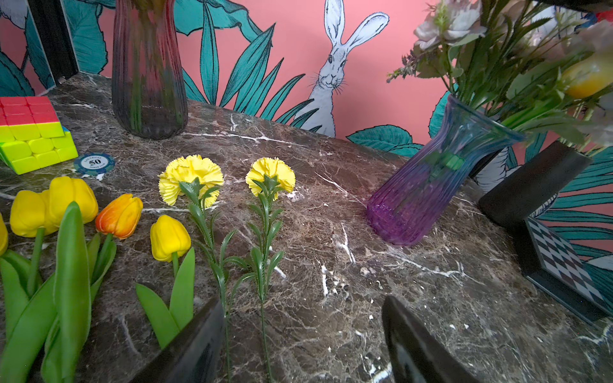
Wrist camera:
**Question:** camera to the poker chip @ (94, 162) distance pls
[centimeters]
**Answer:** 27.8

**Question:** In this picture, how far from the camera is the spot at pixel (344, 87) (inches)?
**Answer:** 22.1

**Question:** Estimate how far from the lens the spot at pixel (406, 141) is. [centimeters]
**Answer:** 71.5

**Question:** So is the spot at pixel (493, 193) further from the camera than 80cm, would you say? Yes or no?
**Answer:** no

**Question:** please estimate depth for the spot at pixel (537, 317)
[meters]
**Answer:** 0.376

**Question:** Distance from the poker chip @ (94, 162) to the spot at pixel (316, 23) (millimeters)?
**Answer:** 463

